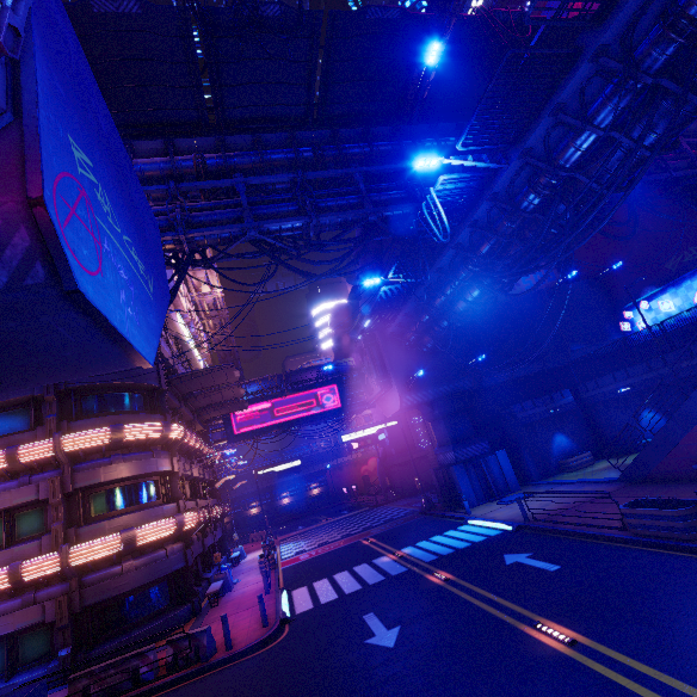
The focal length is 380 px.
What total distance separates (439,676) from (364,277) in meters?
29.3

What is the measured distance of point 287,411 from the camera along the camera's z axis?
43749mm

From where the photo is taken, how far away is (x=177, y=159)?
608 inches

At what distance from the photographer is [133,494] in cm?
1853

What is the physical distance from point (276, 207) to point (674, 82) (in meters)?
12.7

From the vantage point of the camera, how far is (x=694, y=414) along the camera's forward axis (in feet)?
49.5

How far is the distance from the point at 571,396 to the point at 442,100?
22059 millimetres

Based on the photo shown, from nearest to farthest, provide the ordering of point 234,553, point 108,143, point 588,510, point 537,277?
point 108,143 → point 588,510 → point 234,553 → point 537,277

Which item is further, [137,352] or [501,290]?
[501,290]

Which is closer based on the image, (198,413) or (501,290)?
(501,290)

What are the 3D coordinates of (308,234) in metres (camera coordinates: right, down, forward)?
(-1.69, -4.87, 16.30)

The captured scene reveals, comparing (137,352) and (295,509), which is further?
(295,509)

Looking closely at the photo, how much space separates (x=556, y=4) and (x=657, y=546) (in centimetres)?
4069

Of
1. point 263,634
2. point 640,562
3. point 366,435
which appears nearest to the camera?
point 640,562

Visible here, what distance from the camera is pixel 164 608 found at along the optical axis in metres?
17.6

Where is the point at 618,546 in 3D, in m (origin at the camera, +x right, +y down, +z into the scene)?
(8.50, 6.20, 11.96)

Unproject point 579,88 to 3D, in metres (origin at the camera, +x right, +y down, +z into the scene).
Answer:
(6.36, -7.15, 10.48)

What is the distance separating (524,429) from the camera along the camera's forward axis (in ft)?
87.5

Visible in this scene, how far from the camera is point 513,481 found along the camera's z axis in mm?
25021

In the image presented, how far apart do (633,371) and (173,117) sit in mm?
28349

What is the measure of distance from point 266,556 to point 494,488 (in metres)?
14.5

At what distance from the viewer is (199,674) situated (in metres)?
12.0

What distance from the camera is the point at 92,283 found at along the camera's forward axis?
5248 mm
